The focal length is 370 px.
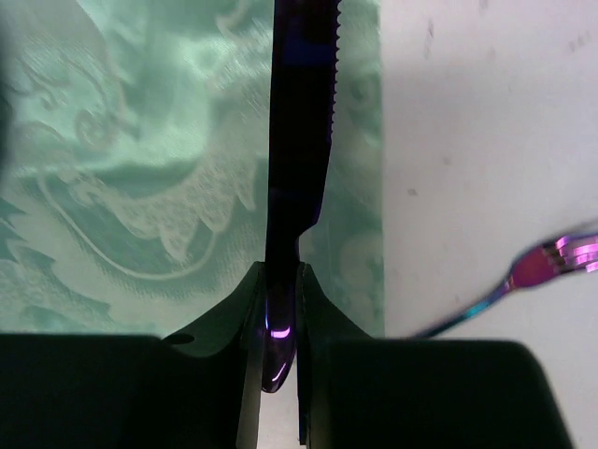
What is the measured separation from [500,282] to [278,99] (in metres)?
0.168

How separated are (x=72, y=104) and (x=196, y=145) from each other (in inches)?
2.29

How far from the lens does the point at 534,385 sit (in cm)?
3.1

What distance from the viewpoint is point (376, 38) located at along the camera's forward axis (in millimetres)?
155

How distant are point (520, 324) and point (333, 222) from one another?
0.135 m

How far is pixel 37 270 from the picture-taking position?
20.3 cm

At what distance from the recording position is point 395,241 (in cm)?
19.6

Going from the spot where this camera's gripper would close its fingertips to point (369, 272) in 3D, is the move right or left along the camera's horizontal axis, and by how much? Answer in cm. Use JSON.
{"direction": "right", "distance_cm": 4.5}

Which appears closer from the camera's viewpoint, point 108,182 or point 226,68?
point 226,68

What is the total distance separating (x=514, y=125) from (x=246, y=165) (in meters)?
0.128

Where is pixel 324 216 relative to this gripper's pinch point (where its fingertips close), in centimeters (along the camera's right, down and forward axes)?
(1.9, -2.4, 4.0)

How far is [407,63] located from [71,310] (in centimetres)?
22.6

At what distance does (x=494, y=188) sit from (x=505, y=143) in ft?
0.074

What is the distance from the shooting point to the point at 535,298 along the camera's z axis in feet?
0.694

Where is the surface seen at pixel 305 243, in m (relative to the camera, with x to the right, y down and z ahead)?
(0.003, 0.007, 0.196)

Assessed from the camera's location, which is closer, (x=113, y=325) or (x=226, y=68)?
(x=226, y=68)

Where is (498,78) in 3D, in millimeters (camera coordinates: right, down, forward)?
(89, -68, 162)

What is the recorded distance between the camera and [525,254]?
198mm

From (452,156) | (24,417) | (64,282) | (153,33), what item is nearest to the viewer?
(24,417)

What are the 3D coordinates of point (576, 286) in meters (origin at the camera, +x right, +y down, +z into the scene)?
(0.159, 0.033, 0.208)

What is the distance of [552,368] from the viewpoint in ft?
0.772

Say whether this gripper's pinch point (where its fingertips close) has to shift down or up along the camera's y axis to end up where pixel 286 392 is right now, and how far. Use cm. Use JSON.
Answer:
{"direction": "down", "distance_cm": 9.3}

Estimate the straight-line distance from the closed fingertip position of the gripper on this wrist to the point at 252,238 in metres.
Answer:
0.051

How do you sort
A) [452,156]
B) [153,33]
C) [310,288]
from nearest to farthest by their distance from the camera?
[310,288], [153,33], [452,156]

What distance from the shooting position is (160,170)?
0.179 metres

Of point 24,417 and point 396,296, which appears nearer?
point 24,417

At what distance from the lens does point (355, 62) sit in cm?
15.9
